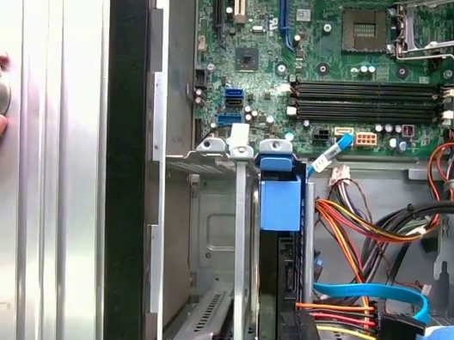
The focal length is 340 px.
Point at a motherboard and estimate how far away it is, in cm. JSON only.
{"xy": [297, 63], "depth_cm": 31.9}
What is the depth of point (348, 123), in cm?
31.9
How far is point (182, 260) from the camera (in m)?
0.30
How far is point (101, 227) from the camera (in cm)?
33.9
